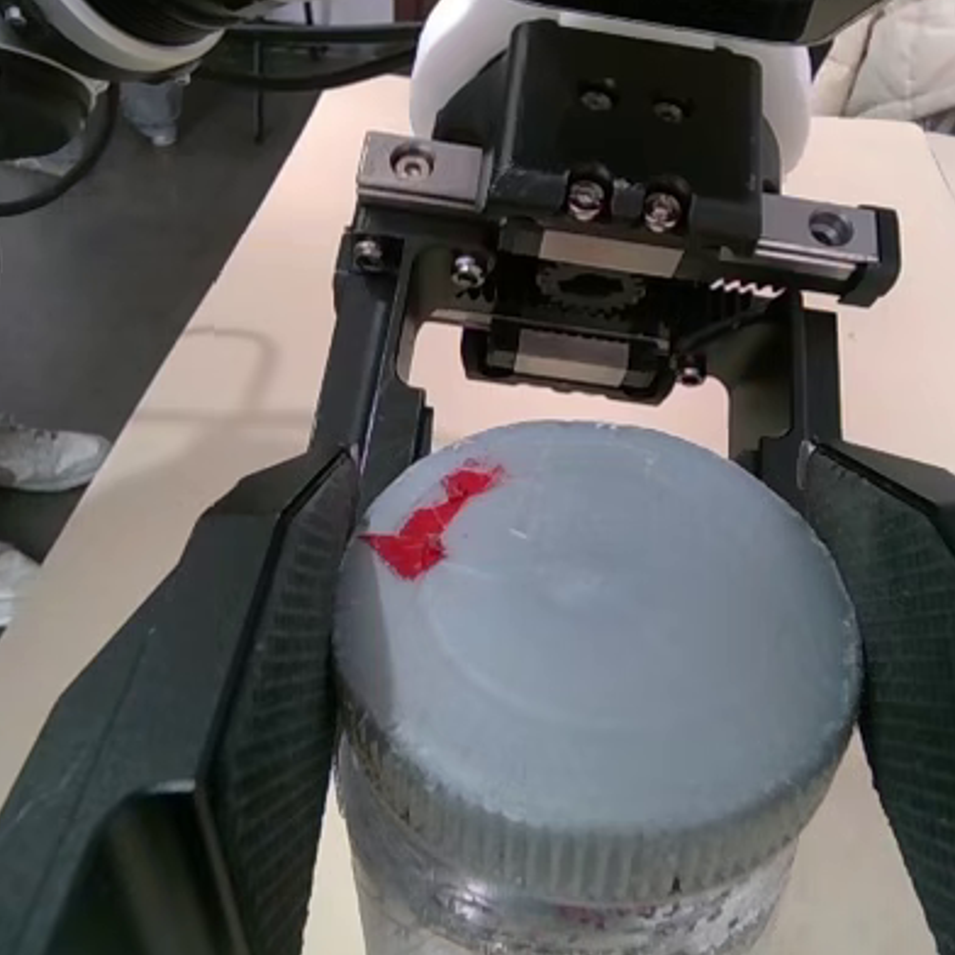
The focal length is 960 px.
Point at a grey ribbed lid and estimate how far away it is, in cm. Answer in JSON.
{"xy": [600, 658], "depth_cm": 8.1}
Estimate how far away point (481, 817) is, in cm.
7.1
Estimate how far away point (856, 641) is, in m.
0.084
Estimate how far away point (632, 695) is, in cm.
7.9
